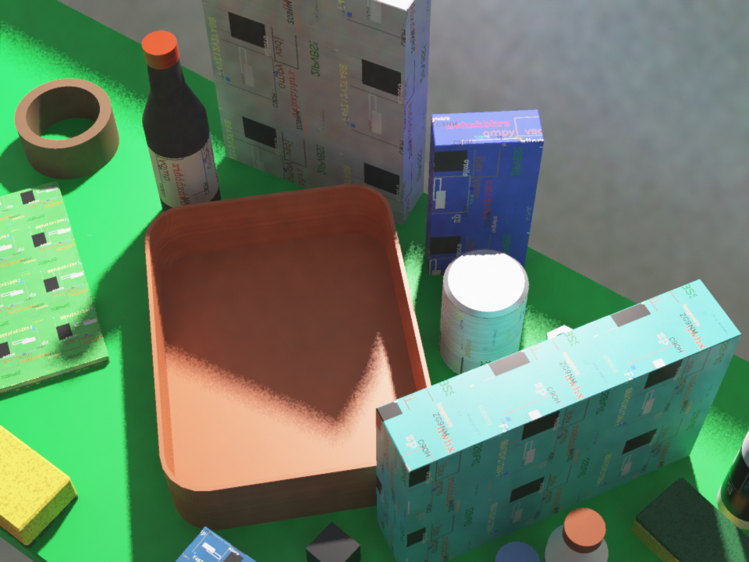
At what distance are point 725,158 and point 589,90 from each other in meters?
0.161

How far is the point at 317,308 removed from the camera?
3.820 ft

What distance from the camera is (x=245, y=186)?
1.259 metres

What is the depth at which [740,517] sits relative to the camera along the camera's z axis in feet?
3.344

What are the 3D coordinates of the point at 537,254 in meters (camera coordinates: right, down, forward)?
(0.161, -0.026, 1.204)

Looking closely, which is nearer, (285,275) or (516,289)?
(516,289)

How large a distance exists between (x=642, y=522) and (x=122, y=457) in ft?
1.484

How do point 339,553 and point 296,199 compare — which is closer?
point 339,553

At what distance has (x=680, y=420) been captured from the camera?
998 mm

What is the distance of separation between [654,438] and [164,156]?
0.507 meters

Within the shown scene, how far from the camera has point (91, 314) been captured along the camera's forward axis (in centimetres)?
115.4

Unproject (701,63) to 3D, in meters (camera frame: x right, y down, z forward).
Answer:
(0.318, -0.212, 1.186)

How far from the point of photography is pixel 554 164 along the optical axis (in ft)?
4.665

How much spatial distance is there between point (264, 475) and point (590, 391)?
319 mm

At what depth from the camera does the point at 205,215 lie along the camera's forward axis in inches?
45.62

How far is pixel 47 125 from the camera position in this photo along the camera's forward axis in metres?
1.306

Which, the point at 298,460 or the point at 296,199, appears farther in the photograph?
the point at 296,199
